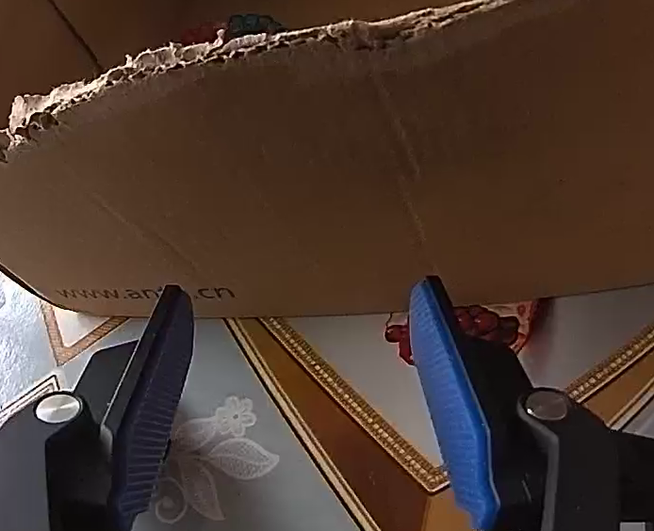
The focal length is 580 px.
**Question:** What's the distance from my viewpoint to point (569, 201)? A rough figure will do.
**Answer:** Estimated at 12 cm.

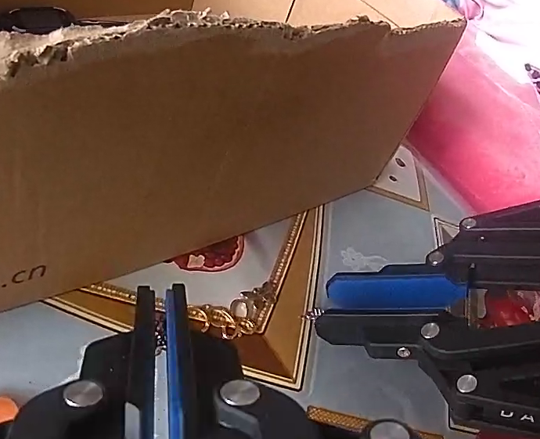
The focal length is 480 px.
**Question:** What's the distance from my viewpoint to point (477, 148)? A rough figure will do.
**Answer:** Estimated at 36 cm.

